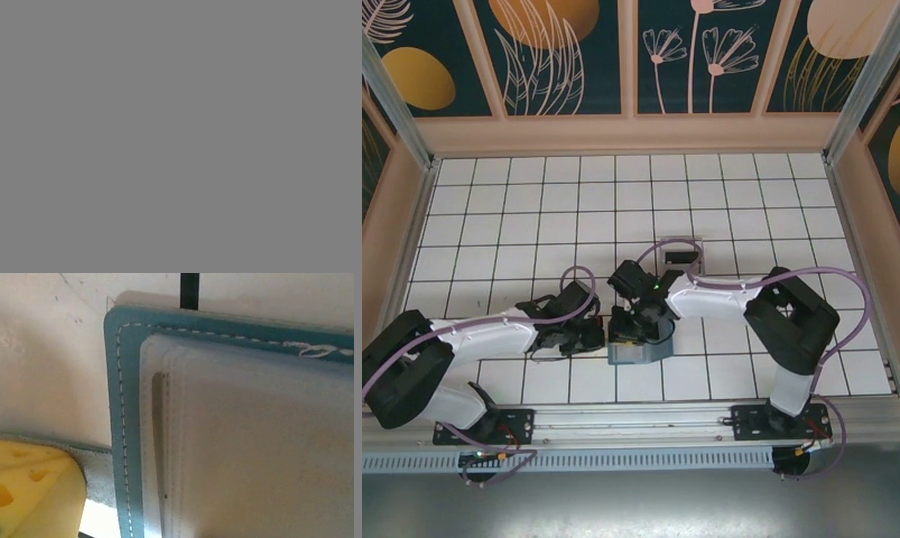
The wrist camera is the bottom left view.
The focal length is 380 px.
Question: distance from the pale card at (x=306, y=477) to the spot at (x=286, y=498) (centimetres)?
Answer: 0.7 cm

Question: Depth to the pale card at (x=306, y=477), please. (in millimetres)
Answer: 72 mm

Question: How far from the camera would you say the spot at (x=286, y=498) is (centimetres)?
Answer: 7.5 cm

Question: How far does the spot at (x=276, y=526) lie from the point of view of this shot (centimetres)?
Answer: 7.9 cm

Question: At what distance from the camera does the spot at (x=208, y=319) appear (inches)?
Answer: 2.9 in

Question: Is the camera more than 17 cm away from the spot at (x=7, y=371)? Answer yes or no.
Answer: no

